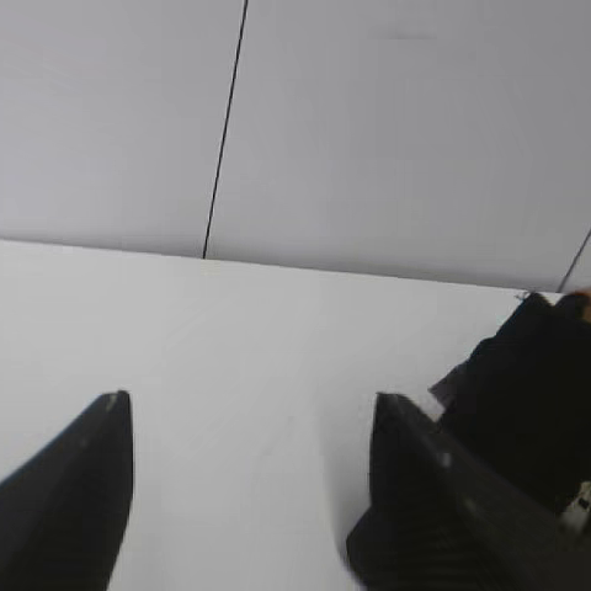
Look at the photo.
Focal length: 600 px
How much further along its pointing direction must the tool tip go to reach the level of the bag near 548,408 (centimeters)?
11.2
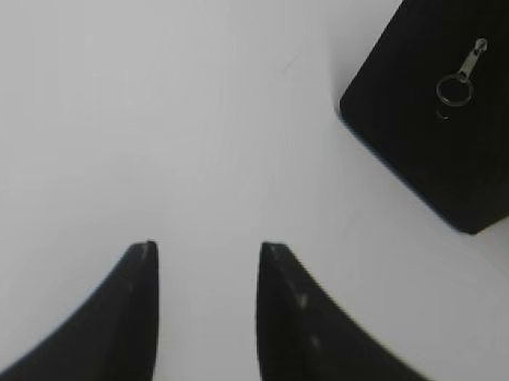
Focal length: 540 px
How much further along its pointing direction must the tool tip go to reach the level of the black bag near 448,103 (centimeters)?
28.3
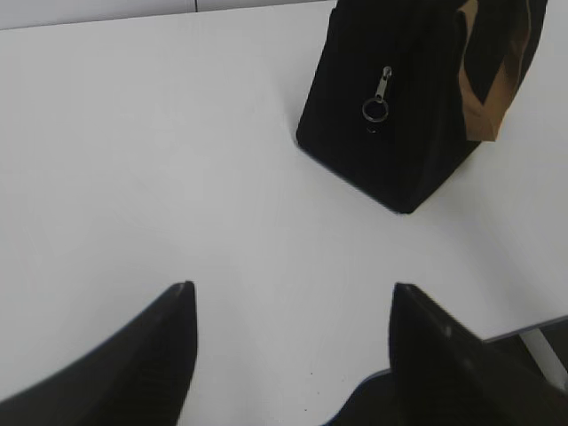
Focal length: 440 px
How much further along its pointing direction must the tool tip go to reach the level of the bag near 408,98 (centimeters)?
29.3
